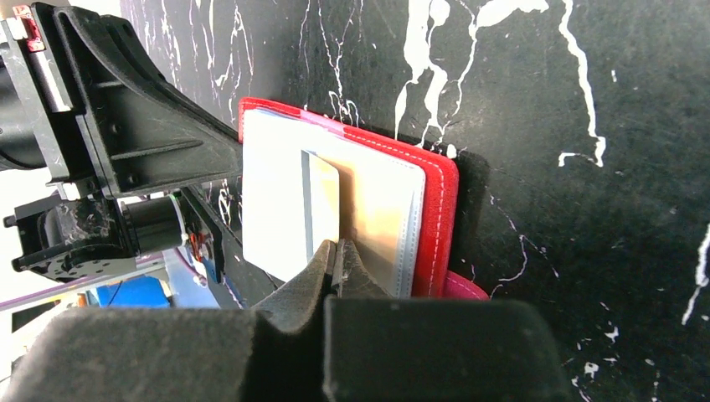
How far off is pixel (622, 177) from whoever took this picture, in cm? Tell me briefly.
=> About 8.3 cm.
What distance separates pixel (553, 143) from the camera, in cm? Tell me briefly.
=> 9.3 cm or so.
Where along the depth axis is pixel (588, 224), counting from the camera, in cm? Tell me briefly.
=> Depth: 9.1 cm.
